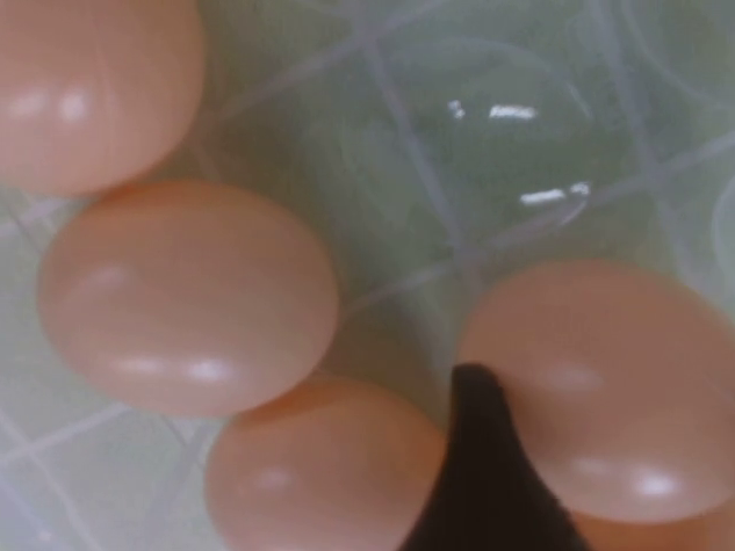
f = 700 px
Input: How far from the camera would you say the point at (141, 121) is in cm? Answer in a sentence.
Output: It's 11 centimeters away.
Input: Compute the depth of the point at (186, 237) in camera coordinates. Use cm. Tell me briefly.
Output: Somewhere near 12 centimeters.
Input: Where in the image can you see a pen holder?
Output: This image doesn't seem to have a pen holder in it.
